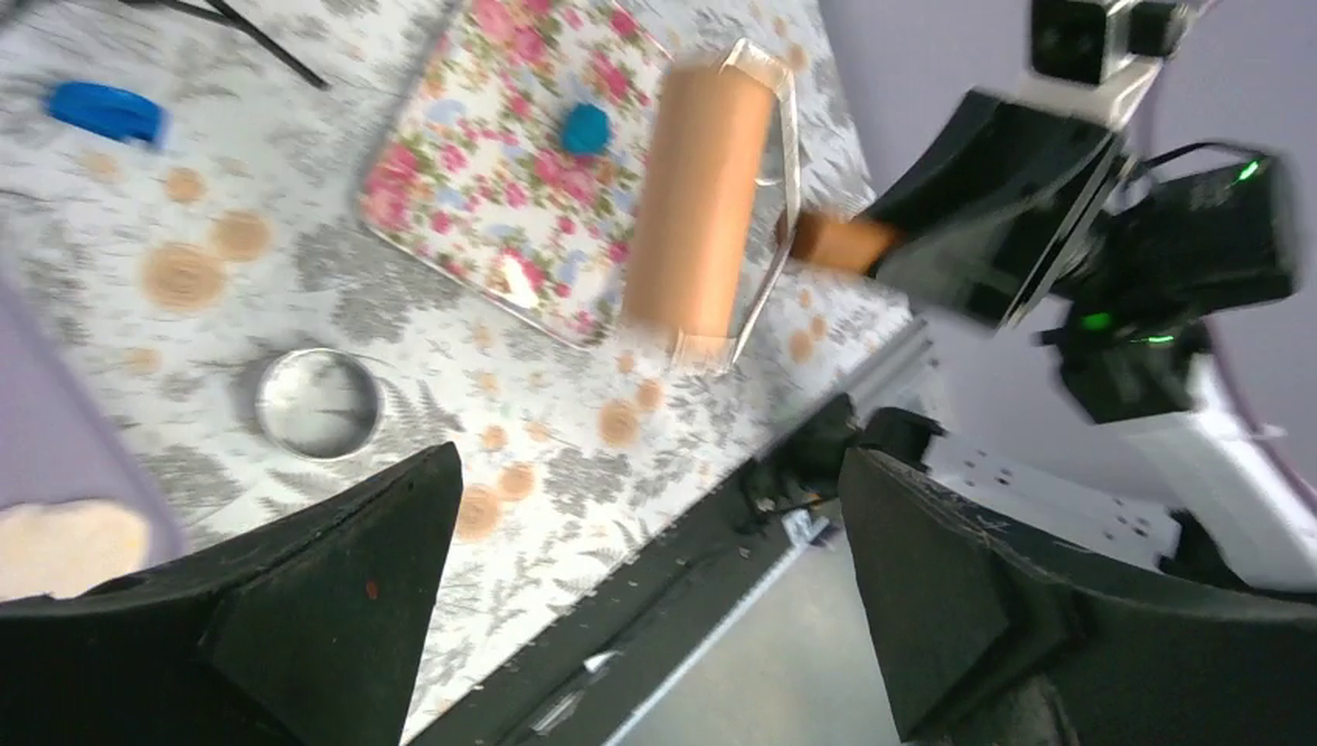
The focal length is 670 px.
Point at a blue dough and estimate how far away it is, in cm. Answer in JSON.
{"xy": [587, 131], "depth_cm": 53.8}
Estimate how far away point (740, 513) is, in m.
0.67
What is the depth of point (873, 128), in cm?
83.0
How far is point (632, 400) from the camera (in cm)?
59.4
